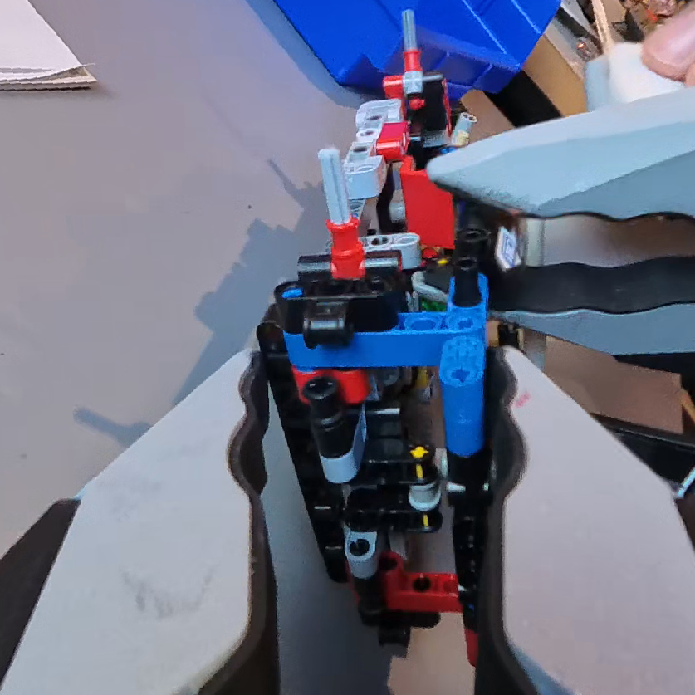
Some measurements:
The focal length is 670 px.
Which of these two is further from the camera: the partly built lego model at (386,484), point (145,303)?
point (145,303)

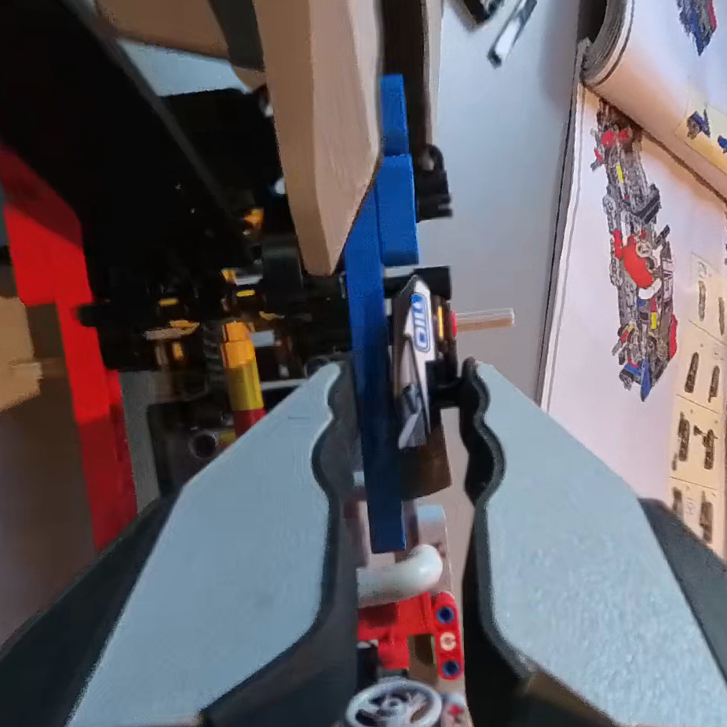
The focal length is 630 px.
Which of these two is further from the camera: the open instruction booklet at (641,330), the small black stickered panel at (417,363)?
open instruction booklet

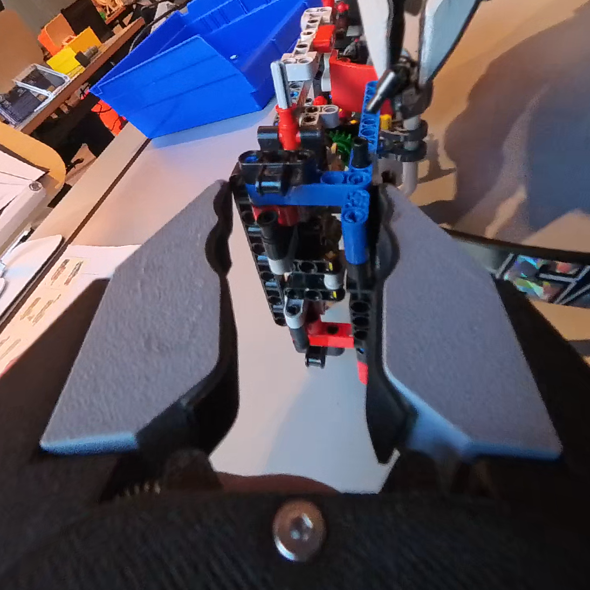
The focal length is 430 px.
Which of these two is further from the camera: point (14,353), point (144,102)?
point (144,102)

